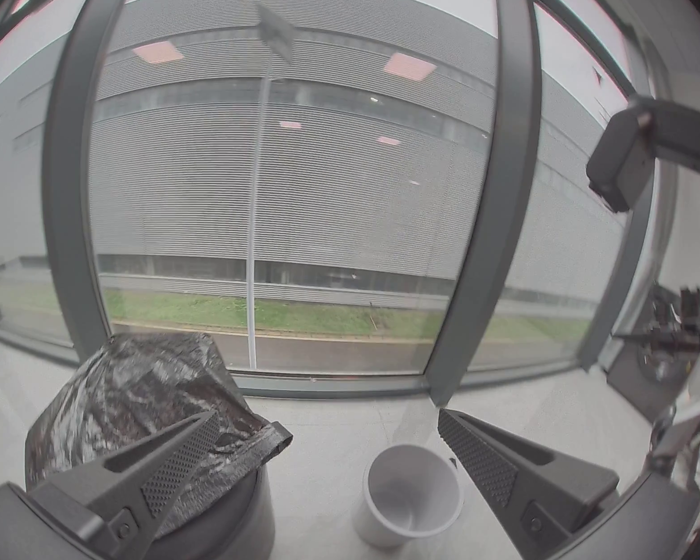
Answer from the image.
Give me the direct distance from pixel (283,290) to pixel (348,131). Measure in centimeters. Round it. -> 54 centimeters.
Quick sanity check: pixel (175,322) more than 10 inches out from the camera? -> Yes.
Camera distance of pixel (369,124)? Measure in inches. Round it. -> 25 inches.
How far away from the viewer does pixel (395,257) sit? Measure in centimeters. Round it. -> 80 centimeters.
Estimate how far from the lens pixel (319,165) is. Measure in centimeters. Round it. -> 65 centimeters.
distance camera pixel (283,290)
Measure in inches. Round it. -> 30 inches.
